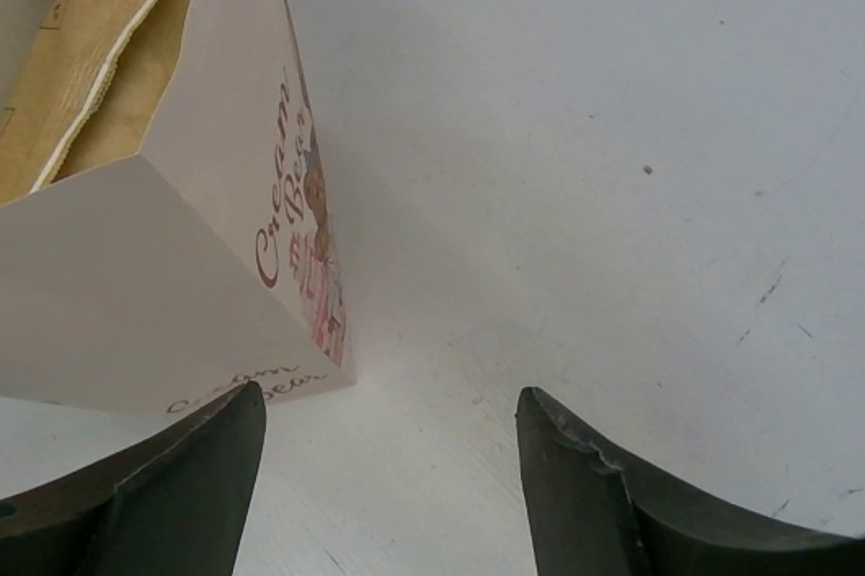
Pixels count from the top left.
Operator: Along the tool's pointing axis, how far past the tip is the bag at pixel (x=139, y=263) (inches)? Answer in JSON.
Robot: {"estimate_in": 2.2}
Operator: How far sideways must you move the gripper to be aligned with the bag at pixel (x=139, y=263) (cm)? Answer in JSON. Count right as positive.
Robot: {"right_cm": -7.8}
